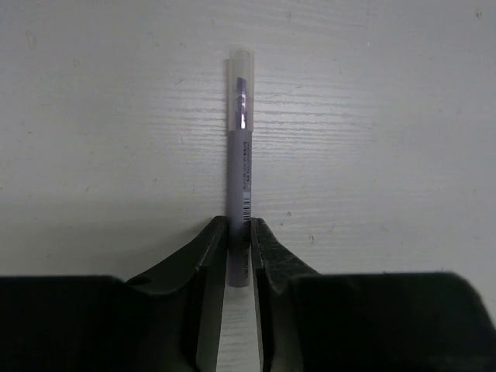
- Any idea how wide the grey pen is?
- ~1.1 cm
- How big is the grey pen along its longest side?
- ~11.8 cm
